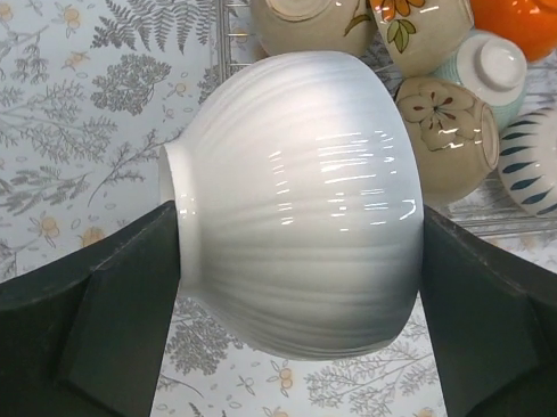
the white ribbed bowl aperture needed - 7 centimeters
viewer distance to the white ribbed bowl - 13 centimeters
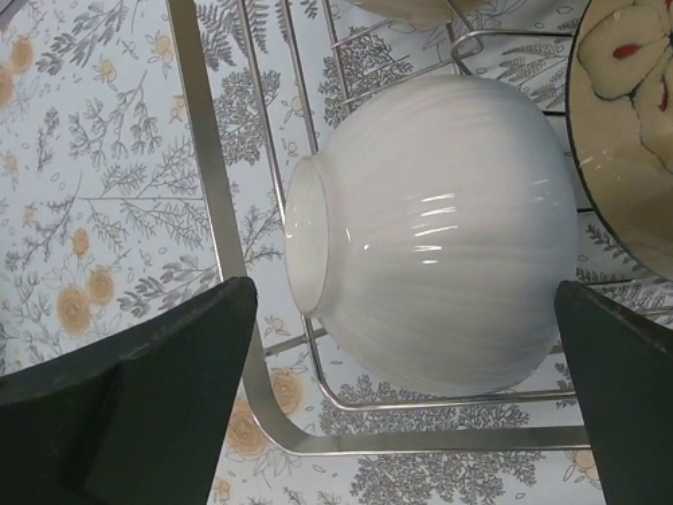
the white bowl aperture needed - 10 centimeters
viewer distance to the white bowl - 15 centimeters
